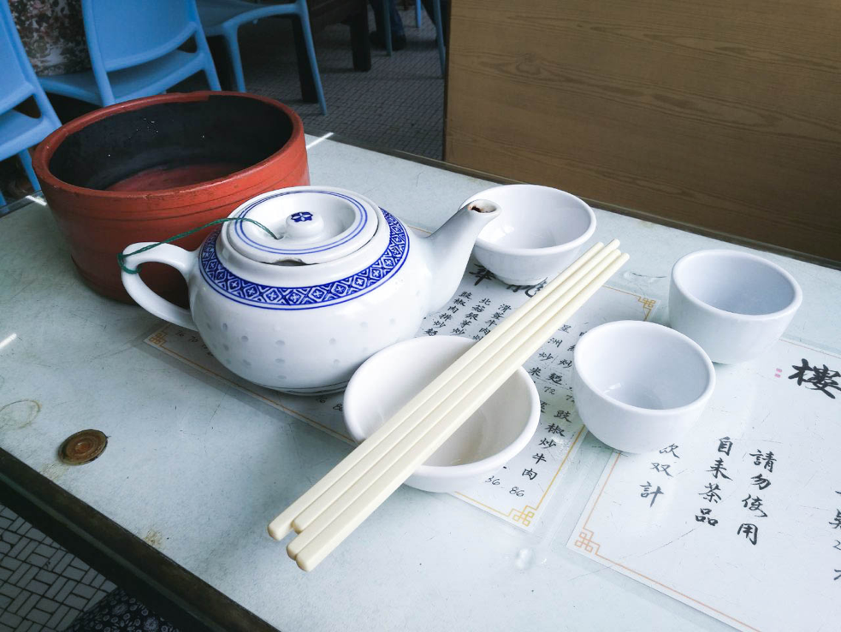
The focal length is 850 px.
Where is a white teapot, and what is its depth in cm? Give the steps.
Pixel: (310, 284)
Edges: (143, 307), (469, 256)
Size in the image = √((469 - 143)² + (307 - 256)²) = 330 px
True size ≈ 18.2 cm
Distance from the camera = focal length × true size / size in the image = 850 × 18.2 / 330 = 46.9 cm
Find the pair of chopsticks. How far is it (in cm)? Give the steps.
Pixel: (435, 414)
Edges: (287, 550), (618, 245)
Size in the image = √((618 - 287)² + (550 - 245)²) = 450 px
True size ≈ 22.7 cm
Distance from the camera = focal length × true size / size in the image = 850 × 22.7 / 450 = 42.9 cm
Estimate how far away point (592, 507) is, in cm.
44.5
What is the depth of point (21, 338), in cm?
56.5
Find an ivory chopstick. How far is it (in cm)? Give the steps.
Pixel: (423, 398)
Edges: (269, 532), (615, 239)
Size in the image = √((615 - 269)² + (532 - 239)²) = 453 px
True size ≈ 23.1 cm
Distance from the camera = focal length × true size / size in the image = 850 × 23.1 / 453 = 43.3 cm
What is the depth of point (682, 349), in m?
0.481
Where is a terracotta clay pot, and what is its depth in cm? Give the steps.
Pixel: (163, 176)
Edges: (56, 217), (299, 122)
Size in the image = √((299 - 56)² + (217 - 122)²) = 261 px
True size ≈ 18.1 cm
Distance from the camera = focal length × true size / size in the image = 850 × 18.1 / 261 = 58.9 cm
